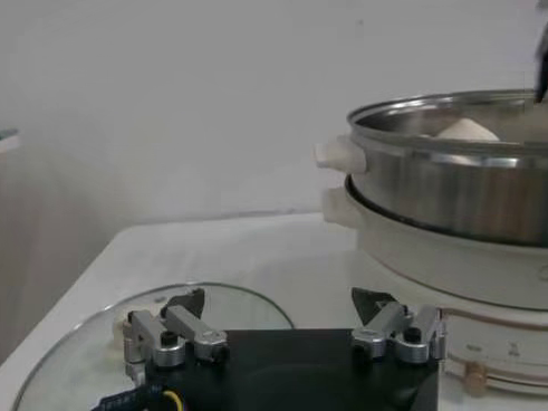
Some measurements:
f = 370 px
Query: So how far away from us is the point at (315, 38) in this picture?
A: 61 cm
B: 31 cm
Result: A
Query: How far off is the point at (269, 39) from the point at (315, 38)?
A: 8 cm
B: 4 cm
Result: A
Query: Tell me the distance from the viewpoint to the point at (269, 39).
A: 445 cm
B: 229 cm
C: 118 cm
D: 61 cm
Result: D
